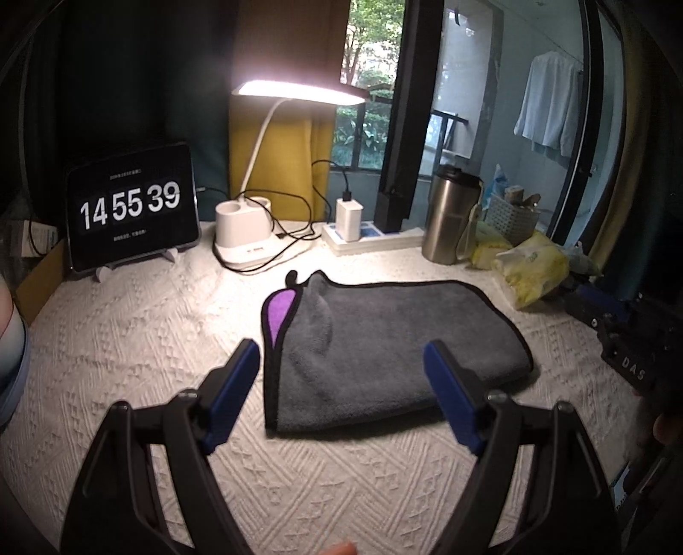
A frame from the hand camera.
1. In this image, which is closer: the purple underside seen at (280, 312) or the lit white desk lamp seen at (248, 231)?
purple underside
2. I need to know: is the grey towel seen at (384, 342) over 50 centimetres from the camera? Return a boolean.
False
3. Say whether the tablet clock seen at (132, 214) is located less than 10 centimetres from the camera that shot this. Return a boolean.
False
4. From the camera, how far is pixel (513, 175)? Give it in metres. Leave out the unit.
1.954
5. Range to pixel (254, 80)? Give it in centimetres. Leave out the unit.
16.7
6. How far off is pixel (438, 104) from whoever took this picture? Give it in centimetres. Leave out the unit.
212.0
